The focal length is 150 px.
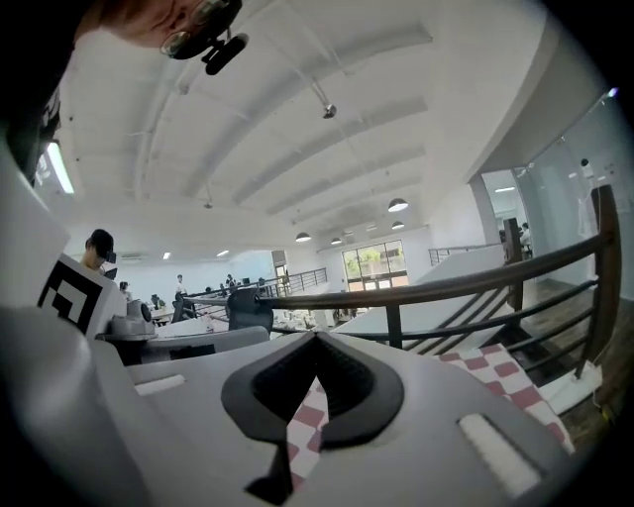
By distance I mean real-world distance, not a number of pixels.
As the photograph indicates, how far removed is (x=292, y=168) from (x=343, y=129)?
1.474m

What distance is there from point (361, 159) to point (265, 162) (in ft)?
7.543

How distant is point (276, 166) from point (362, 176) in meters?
2.236

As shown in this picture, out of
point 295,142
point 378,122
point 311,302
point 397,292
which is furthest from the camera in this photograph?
point 295,142

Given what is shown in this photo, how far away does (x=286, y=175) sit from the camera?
140.29 inches

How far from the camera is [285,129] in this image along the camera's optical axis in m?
2.296

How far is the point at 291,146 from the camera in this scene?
9.013 feet

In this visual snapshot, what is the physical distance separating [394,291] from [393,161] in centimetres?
404.3

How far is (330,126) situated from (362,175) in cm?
164.6

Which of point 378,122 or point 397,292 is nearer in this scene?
point 397,292

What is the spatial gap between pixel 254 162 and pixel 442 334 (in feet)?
13.022

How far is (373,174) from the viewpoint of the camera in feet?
12.220

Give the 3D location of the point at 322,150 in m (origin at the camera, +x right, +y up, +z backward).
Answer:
(0.099, 2.199, -2.763)

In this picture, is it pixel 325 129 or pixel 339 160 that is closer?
pixel 325 129

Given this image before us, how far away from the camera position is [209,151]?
218.0 cm

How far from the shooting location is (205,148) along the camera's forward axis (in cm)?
208.5

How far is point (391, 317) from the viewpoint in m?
0.602

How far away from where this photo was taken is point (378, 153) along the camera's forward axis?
3.117 m

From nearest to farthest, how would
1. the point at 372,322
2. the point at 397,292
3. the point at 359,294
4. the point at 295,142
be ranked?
the point at 397,292 < the point at 359,294 < the point at 372,322 < the point at 295,142

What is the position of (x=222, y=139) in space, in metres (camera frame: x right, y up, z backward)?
(-1.736, 2.114, -2.053)

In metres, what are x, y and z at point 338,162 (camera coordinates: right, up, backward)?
(0.513, 2.300, -3.380)

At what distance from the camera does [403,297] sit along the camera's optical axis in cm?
56.3

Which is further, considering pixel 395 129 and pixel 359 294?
pixel 395 129
